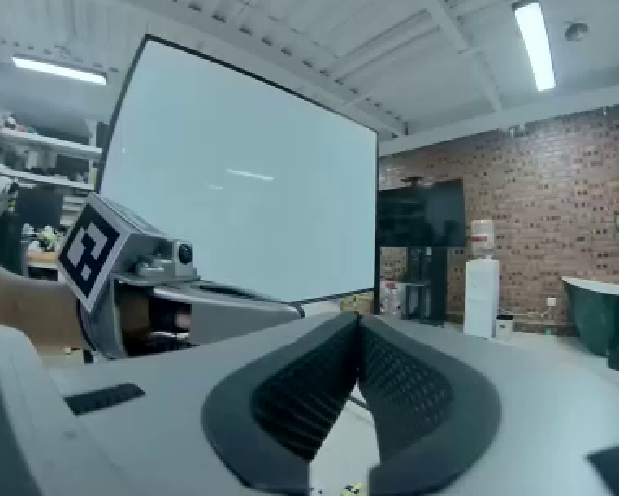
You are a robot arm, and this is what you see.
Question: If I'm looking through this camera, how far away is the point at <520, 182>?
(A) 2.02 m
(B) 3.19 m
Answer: A

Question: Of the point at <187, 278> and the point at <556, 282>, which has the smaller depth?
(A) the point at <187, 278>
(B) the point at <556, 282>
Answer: A

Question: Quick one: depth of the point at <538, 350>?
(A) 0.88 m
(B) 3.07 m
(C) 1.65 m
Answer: C

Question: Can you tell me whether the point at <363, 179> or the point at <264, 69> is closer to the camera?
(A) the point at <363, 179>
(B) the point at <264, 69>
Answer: A

